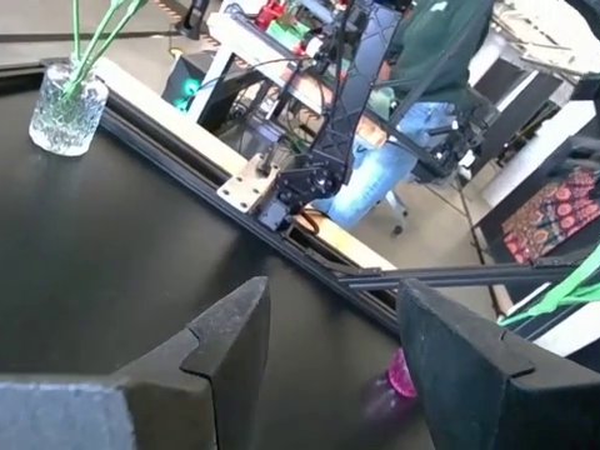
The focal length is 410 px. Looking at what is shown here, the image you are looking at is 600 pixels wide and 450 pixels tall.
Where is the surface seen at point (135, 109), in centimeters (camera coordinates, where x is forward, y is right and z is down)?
(60.4, -24.5, -17.3)

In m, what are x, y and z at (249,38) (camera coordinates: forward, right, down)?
(1.513, -0.189, -0.698)

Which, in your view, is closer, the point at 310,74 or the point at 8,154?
the point at 8,154

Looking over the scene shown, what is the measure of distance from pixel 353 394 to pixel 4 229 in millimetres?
383

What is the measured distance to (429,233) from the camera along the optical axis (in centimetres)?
358.9

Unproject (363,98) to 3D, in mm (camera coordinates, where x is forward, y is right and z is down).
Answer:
(484, 75, -151)

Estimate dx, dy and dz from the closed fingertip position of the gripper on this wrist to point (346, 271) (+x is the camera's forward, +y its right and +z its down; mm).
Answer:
(466, 56, 47)

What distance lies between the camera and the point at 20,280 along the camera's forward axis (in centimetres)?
33.1

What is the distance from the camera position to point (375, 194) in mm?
2025

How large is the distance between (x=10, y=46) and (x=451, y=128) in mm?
2351

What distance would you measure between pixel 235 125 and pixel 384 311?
6.734 feet

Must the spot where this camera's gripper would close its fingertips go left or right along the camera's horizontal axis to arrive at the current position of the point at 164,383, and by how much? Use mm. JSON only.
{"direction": "left", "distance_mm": 29}

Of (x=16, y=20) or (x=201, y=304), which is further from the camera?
(x=16, y=20)

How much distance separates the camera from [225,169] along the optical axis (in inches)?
24.47

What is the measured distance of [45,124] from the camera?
44.7cm

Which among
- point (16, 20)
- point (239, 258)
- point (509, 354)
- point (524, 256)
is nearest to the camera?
point (509, 354)

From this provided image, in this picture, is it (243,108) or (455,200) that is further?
(455,200)

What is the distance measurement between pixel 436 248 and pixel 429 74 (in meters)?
2.13

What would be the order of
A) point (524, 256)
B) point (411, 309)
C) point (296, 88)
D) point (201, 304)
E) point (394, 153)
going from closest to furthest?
point (411, 309) < point (201, 304) < point (296, 88) < point (394, 153) < point (524, 256)

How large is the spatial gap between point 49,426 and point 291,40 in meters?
1.91

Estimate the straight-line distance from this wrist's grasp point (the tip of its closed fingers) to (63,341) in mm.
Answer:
293

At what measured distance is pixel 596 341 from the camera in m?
2.19

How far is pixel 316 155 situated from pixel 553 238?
3.27 meters

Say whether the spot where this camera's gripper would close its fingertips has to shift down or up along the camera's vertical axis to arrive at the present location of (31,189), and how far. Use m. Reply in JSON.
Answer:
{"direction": "up", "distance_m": 0.056}

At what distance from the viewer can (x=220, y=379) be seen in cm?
6.1

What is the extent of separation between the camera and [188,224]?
0.50 m

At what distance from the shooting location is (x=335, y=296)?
57.0 cm
